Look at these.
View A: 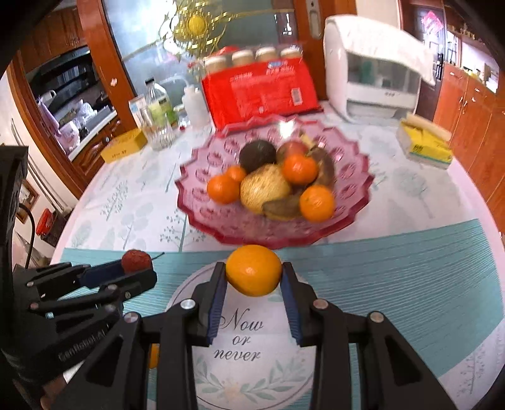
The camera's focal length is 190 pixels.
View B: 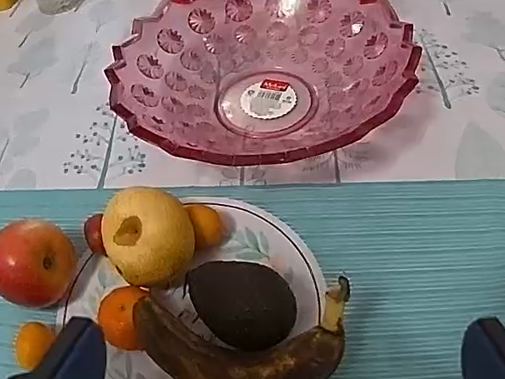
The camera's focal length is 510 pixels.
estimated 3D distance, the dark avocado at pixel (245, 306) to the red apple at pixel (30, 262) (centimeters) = 15.8
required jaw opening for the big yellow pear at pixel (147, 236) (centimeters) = 7.4
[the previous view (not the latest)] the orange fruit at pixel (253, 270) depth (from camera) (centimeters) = 10.4
